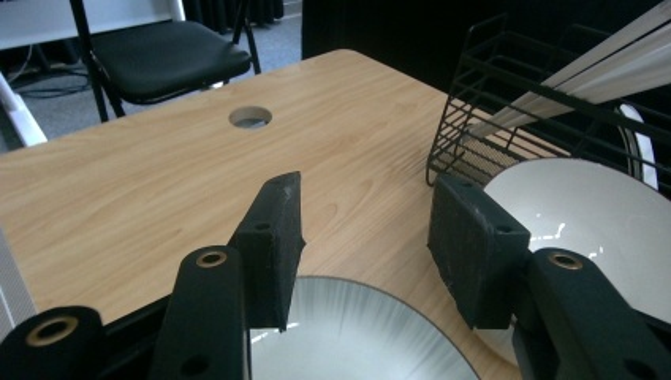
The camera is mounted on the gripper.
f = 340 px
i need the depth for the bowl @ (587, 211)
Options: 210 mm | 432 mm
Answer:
210 mm
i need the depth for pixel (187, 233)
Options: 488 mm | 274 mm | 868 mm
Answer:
274 mm
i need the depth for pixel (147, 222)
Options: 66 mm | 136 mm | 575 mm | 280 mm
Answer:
280 mm
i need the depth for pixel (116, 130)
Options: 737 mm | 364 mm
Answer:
364 mm
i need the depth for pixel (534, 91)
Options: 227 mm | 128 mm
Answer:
227 mm
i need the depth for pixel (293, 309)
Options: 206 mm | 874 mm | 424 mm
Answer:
206 mm
